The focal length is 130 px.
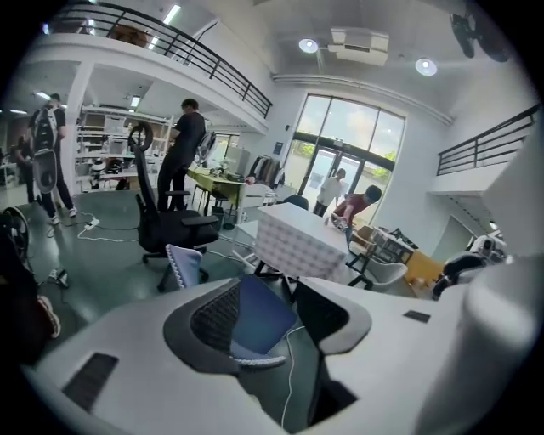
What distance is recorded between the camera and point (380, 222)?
304.8 cm

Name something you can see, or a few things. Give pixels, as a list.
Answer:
- blue chair [259,318]

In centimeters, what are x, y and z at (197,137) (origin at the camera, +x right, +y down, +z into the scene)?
(-101.4, -111.8, 145.7)

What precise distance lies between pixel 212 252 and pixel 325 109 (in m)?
5.34

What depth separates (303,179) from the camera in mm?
4292

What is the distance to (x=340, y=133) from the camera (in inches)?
135.26

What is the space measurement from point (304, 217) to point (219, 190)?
1.61 m

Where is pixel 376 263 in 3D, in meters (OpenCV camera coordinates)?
(1.027, 0.445, 1.008)

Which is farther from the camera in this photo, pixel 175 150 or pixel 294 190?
pixel 294 190

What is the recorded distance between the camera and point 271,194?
12.415ft

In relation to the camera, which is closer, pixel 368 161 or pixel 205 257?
pixel 205 257

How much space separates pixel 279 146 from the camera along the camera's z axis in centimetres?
419.9

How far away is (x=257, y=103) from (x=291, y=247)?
499.8cm

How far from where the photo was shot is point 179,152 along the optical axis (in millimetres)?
1397

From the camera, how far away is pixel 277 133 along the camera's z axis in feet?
13.63

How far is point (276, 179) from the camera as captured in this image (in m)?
4.06

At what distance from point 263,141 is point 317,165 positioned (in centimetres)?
218.9

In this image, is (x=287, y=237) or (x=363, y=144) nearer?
(x=287, y=237)
